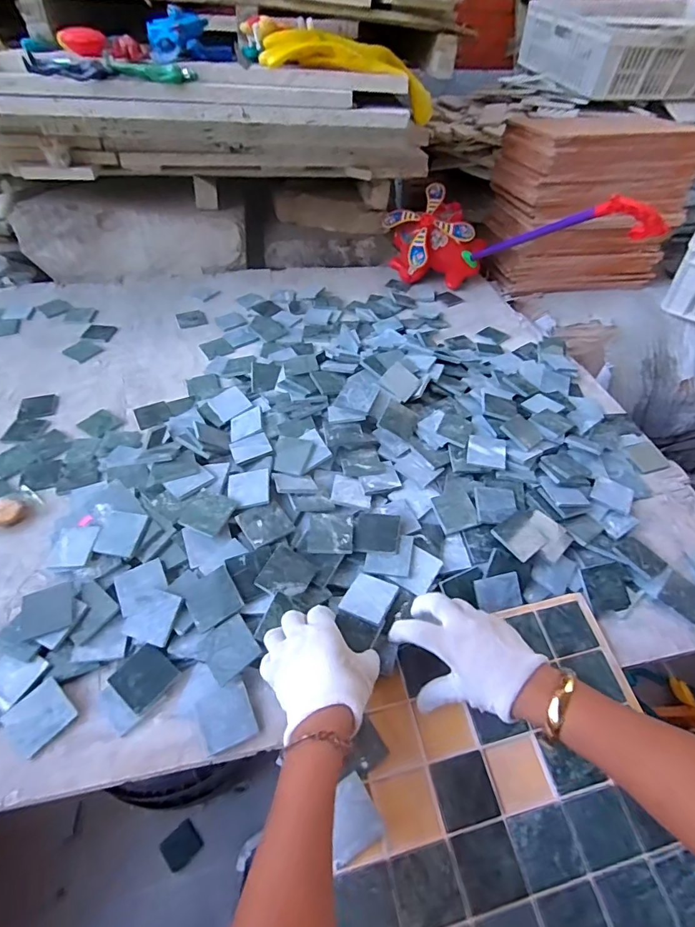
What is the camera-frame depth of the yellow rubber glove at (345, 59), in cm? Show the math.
Edge pixels: (255, 33), (432, 99)
Real span across the view: about 31.4 cm
Apparent span = sqrt((432 - 255)^2 + (99 - 33)^2) = 189 px
Focal length: about 470 px
Depth = focal length * real span / apparent span = 470 * 31.4 / 189 = 78.1 cm
